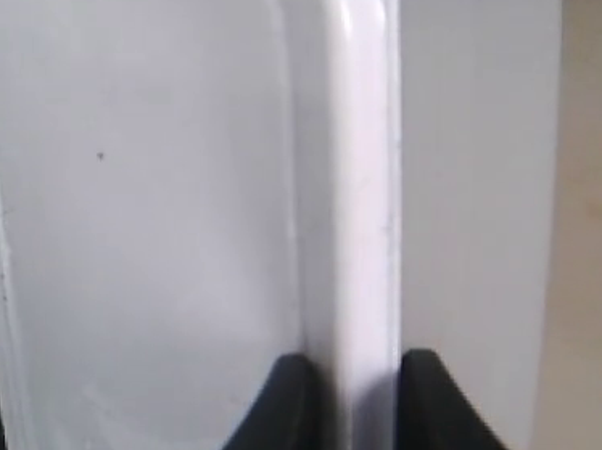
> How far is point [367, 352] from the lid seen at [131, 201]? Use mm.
Around 66 mm
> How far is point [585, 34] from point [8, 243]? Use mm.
Around 233 mm
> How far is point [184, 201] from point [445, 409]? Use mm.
Around 63 mm
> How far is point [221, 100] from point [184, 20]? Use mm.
Around 14 mm
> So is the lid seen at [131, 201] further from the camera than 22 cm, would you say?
No
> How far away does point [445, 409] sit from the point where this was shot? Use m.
Around 0.097 m
